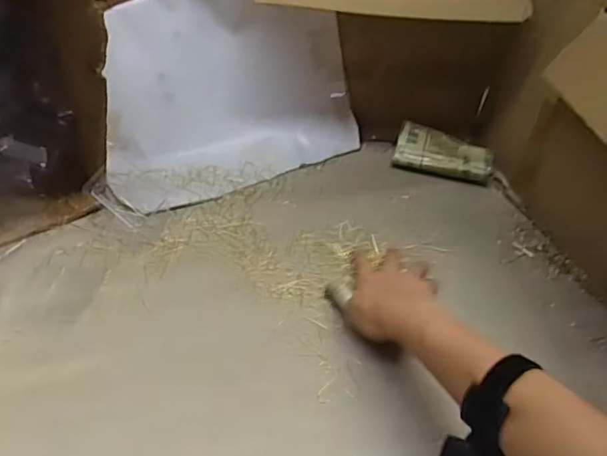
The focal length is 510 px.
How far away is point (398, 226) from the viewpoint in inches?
27.08

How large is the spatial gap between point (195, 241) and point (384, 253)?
23.1 cm

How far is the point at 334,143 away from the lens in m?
0.808

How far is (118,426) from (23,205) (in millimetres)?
328

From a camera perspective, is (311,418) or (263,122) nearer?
(311,418)

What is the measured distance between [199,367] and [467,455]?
0.248 m

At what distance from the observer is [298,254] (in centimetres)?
62.0

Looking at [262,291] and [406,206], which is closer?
[262,291]

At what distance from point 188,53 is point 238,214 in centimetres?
25.5

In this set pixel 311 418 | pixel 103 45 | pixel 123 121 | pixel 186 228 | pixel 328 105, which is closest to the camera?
pixel 311 418

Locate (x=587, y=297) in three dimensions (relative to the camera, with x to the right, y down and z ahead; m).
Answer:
(0.338, 0.082, 0.610)

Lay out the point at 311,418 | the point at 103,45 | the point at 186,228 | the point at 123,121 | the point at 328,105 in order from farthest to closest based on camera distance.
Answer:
the point at 328,105 → the point at 123,121 → the point at 186,228 → the point at 103,45 → the point at 311,418

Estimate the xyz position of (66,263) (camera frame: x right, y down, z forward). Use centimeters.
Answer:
(-26.6, 3.9, 57.5)

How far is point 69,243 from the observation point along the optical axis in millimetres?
600

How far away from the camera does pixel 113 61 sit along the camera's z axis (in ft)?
2.319

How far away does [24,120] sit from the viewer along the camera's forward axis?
639mm

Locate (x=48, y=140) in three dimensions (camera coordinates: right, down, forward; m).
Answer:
(-0.321, -0.110, 0.643)

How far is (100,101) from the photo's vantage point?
576 mm

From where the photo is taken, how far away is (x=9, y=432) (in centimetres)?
41.9

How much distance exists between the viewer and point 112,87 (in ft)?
2.331

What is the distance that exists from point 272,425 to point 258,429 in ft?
0.039

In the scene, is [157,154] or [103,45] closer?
[103,45]

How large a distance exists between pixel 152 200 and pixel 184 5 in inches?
11.29
